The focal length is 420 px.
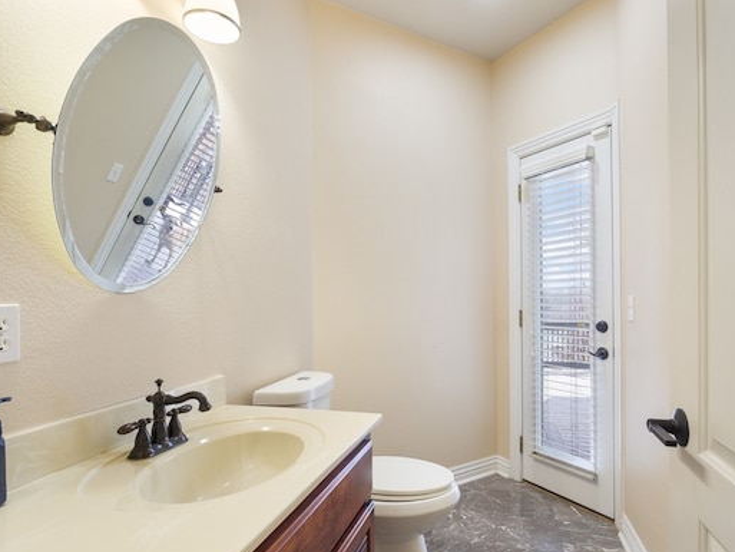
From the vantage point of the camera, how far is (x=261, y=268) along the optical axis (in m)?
1.68

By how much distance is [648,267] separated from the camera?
1.64 metres

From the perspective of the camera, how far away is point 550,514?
211cm

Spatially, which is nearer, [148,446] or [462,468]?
[148,446]

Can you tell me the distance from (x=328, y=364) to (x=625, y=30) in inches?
83.7

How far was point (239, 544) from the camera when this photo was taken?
0.61 meters

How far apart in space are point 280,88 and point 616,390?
2105 millimetres

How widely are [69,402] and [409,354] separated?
1665 mm

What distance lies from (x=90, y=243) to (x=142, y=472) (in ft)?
1.74

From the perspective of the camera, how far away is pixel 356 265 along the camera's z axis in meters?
2.22

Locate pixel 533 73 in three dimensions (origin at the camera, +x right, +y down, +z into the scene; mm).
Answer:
(999, -1209, 2432)

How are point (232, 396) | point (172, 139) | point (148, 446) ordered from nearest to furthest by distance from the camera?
point (148, 446), point (172, 139), point (232, 396)

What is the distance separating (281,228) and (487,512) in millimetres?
1812

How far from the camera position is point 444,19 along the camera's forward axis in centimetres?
233

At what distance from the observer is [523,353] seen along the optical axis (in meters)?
2.48

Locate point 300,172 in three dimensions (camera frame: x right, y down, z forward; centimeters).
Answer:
(-31, -48, 198)

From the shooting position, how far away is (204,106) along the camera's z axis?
4.46 ft

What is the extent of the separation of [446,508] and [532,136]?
205cm

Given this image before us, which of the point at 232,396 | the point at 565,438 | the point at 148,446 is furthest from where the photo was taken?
the point at 565,438

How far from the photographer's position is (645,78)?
1638 millimetres

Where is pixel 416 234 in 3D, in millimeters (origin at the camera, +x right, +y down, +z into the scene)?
(291, -242, 2416)

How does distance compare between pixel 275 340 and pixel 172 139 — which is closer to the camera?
pixel 172 139

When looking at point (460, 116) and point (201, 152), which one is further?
point (460, 116)
